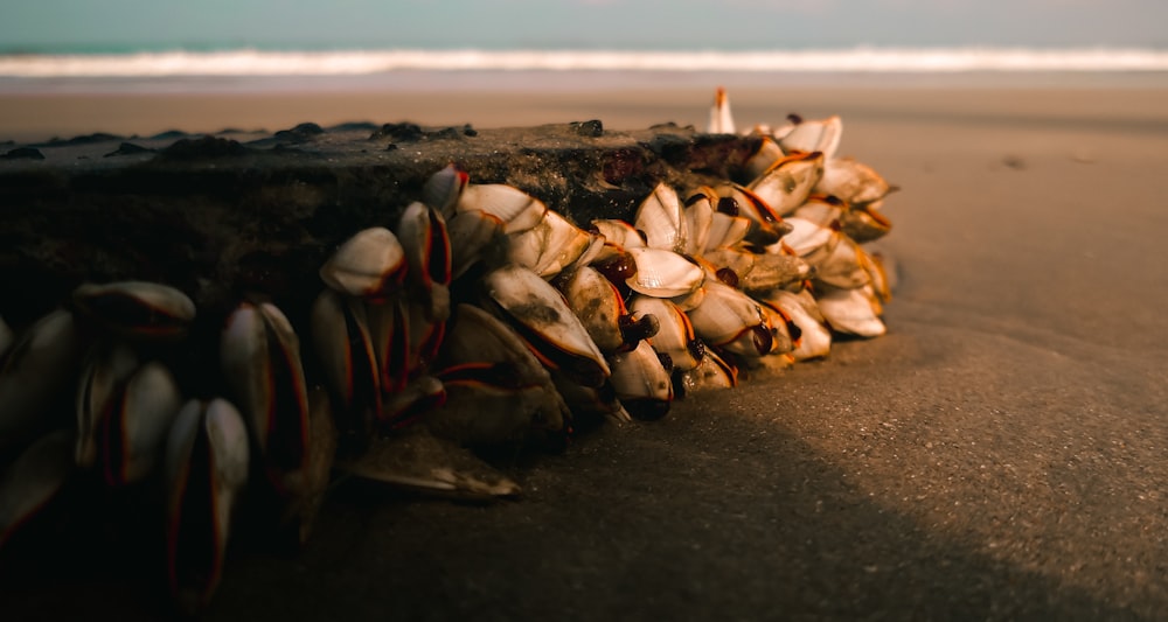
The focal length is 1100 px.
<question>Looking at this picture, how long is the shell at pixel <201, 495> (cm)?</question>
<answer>3.8 centimetres</answer>
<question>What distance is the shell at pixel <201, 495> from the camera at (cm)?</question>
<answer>19.6 centimetres</answer>
